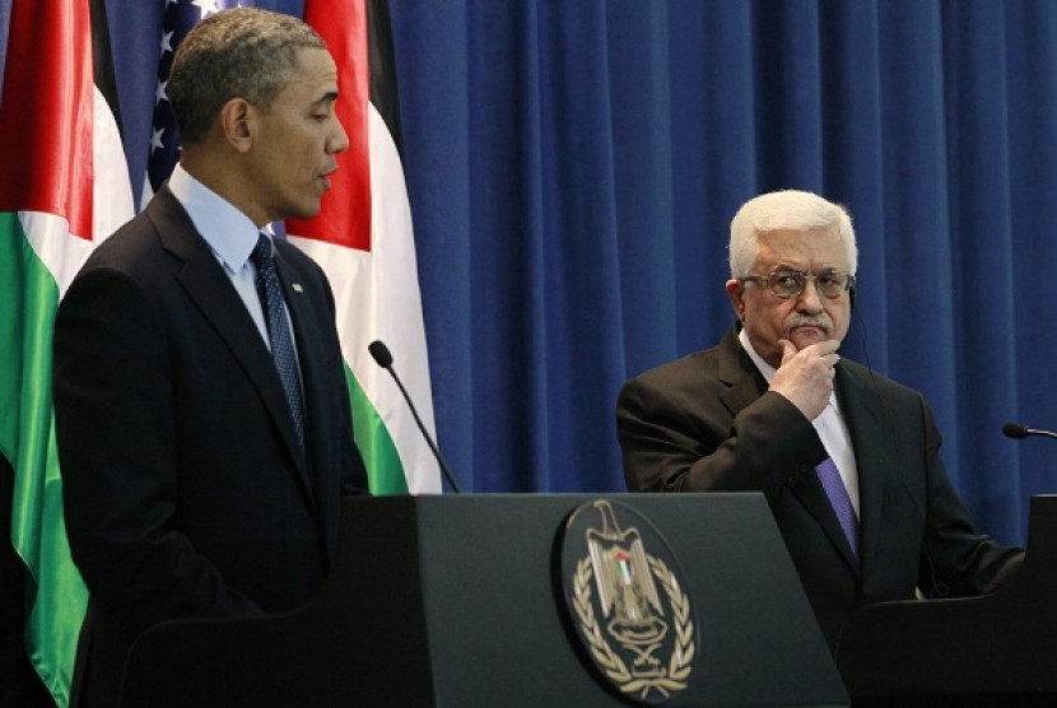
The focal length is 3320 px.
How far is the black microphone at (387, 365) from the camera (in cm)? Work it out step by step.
Edge pixels: (371, 341), (460, 491)
Actual size parallel to the image plane ≈ 23.9 cm
Size in pixels = √((460 − 371)² + (491 − 341)²) = 174 px
Distance from the camera = focal length × actual size ÷ size in pixels = 3320 × 23.9 ÷ 174 = 456.0 cm
